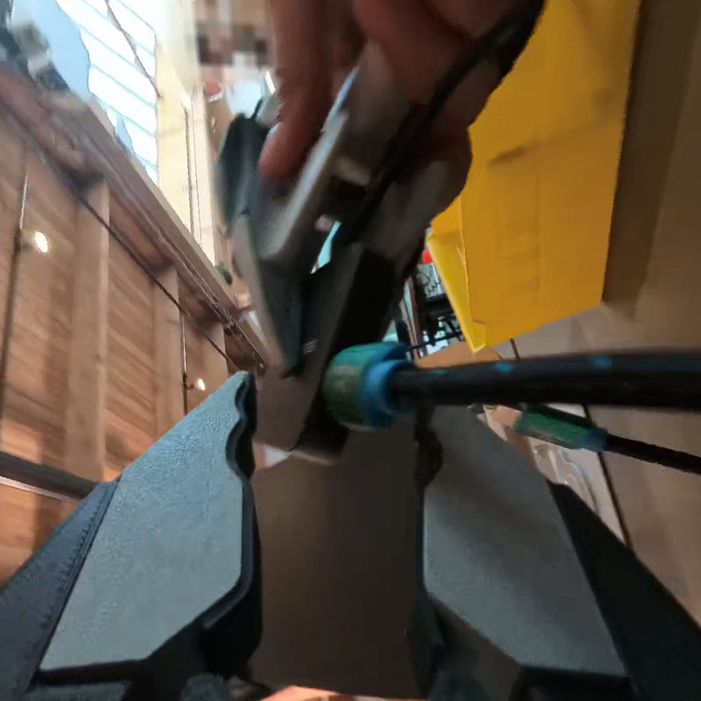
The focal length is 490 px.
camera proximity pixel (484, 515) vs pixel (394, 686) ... Pixel (484, 515)
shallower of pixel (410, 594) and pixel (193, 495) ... Pixel (193, 495)
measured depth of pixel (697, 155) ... 0.261m
